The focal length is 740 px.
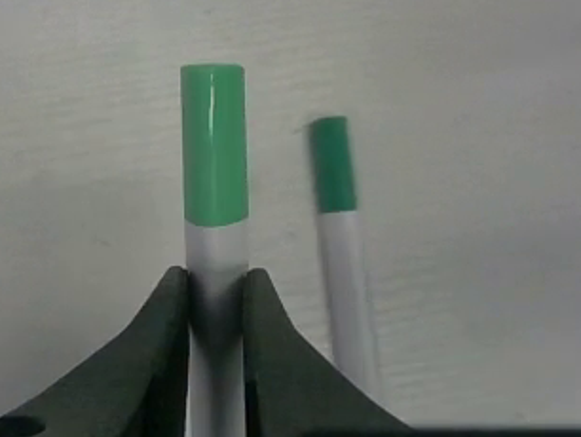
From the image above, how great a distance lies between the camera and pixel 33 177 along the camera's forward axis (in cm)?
21.6

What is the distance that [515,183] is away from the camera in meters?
0.27

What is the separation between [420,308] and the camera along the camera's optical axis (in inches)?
10.01

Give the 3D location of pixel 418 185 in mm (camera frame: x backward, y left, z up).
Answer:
(-255, -43, 12)

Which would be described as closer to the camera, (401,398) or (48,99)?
(48,99)

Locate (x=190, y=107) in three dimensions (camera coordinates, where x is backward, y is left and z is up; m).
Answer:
(-0.130, 0.018, 0.020)

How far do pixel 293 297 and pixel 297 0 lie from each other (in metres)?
0.10

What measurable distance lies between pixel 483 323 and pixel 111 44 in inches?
6.16

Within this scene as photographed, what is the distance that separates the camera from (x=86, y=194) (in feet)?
0.72

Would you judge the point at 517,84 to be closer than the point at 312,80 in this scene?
No

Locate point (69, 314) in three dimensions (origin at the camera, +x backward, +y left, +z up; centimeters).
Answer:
(-21.8, 6.6, -2.8)

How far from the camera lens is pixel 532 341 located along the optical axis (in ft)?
0.88

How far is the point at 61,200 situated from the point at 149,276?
35 millimetres

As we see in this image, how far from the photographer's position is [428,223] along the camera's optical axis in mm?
256

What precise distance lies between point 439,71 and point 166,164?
4.00 inches

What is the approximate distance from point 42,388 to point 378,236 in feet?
0.38

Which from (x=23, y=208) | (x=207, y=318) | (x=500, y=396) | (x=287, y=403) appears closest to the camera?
(x=287, y=403)

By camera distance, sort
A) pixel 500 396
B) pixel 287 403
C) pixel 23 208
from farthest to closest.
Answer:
pixel 500 396, pixel 23 208, pixel 287 403

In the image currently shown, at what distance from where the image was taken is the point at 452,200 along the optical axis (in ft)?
0.85

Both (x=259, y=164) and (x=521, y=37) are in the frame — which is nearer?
(x=259, y=164)

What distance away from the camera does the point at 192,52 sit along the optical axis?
232mm

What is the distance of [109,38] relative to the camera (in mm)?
224

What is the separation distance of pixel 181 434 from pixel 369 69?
0.540 feet
